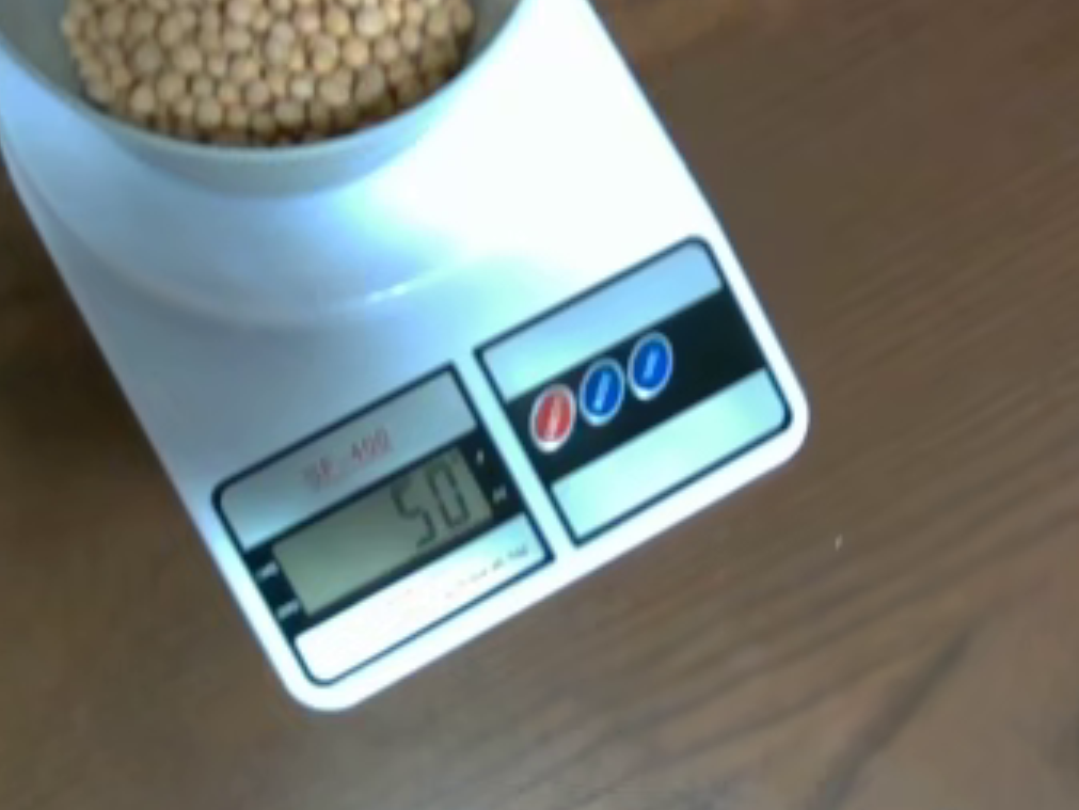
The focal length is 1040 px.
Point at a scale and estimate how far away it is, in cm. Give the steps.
Location: (427, 318)
Endpoints: (109, 358), (631, 79)
Size in pixels = √((631 - 109)² + (358 - 79)²) = 592 px
True size ≈ 15.0 cm
Distance from the camera = focal length · true size / size in pixels = 1040 · 15.0 / 592 = 26.4 cm
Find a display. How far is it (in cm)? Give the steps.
Location: (411, 517)
Endpoints: (288, 580), (475, 482)
Size in pixels = √((475 - 288)² + (580 - 482)²) = 211 px
True size ≈ 5.2 cm
Distance from the camera = focal length · true size / size in pixels = 1040 · 5.2 / 211 = 25.6 cm
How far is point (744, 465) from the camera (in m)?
0.267
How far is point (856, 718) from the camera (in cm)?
27.7
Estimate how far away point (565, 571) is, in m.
0.260
